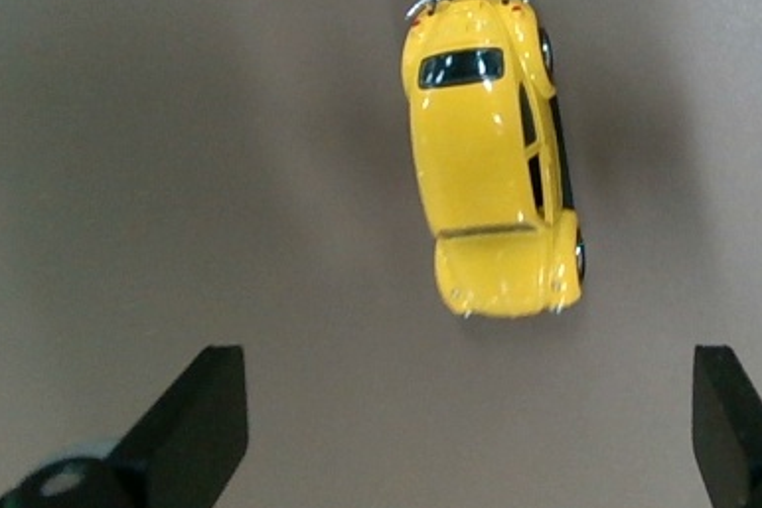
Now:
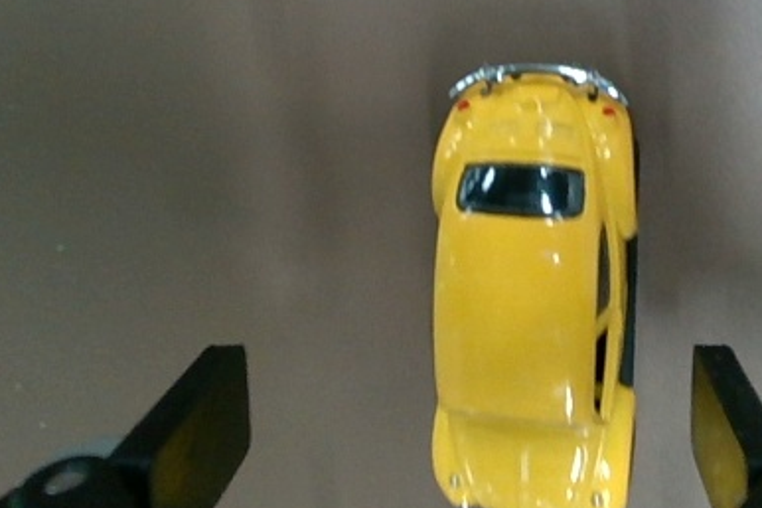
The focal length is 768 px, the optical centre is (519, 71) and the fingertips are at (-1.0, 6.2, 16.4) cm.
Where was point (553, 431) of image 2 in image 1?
[513, 236]
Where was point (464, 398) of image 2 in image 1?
[447, 220]
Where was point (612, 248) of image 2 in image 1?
[532, 99]
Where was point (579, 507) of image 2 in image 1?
[545, 295]
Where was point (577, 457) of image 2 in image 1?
[535, 255]
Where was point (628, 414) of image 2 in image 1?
[572, 226]
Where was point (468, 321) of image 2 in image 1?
[439, 165]
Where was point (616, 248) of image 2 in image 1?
[536, 101]
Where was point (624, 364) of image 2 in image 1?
[564, 195]
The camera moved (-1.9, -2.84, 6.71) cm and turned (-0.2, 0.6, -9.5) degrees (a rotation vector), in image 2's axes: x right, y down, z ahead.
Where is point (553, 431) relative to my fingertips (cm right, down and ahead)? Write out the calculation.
Same point in image 1: (513, 236)
Lens distortion: small
With the camera's turn undone = (513, 236) rotated by (0.2, -0.6, 9.5) degrees = (478, 229)
Shift in y = 229 - 431 = -202 px
Pixels from centre = 229 - 71 = 158 px
Depth = (focal length × move down - pixels from centre × move ahead) / shift = (768 × (-2.84) - 158 × 6.71) / (-202) = (-2181.12 - 1060.18) / (-202) = -3241.3 / (-202) = 16.0 cm
Right of the camera = (x - centre x) × depth / focal length = (553 - 519) × 16.0 / 768 = 0.7 cm
Down from the camera = (y - centre y) × depth / focal length = (431 - 71) × 16.0 / 768 = 7.5 cm
From the fingertips = (right, down, depth) - fingertips = (0.7, 7.5, 16.0) - (-1.0, 6.2, 16.4) = (1.7, 1.3, -0.4) cm
Between the fingers? maybe
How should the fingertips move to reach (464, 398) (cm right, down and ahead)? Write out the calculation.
Same point in image 1: (447, 220)
Lens distortion: small
With the camera's turn undone = (447, 220) rotated by (0.2, -0.6, 9.5) degrees = (416, 203)
Shift in y = 203 - 398 = -195 px
Pixels from centre = 203 - 71 = 132 px
Depth = (focal length × move down - pixels from centre × move ahead) / shift = (768 × (-2.84) - 132 × 6.71) / (-195) = (-2181.12 - 885.72) / (-195) = -3066.84 / (-195) = 15.7 cm
Right of the camera = (x - centre x) × depth / focal length = (464 - 519) × 15.7 / 768 = -1.1 cm
Down from the camera = (y - centre y) × depth / focal length = (398 - 71) × 15.7 / 768 = 6.7 cm
From the fingertips = (right, down, depth) - fingertips = (-1.1, 6.7, 15.7) - (-1.0, 6.2, 16.4) = (-0.1, 0.5, -0.7) cm
Between the fingers? yes
